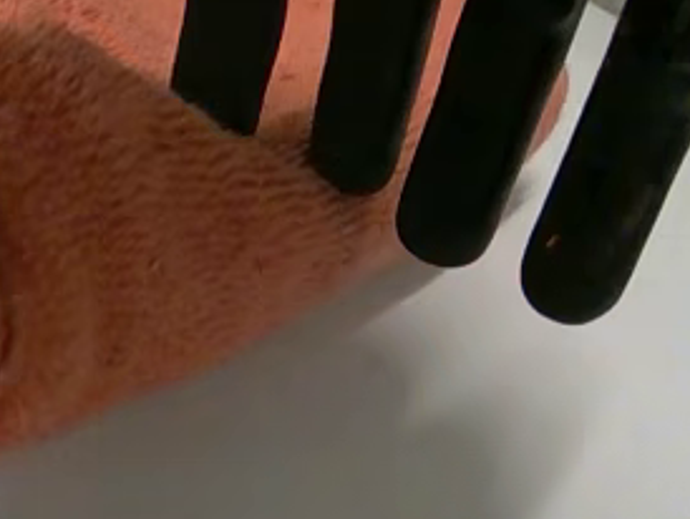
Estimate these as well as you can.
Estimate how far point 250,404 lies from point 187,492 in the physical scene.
approximately 2.4 cm

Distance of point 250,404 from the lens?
approximately 16.2 cm

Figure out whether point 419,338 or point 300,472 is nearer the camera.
point 300,472

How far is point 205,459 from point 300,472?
approximately 1.6 cm

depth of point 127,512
approximately 13.4 cm

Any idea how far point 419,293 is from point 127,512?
approximately 9.3 cm

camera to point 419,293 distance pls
approximately 21.0 cm

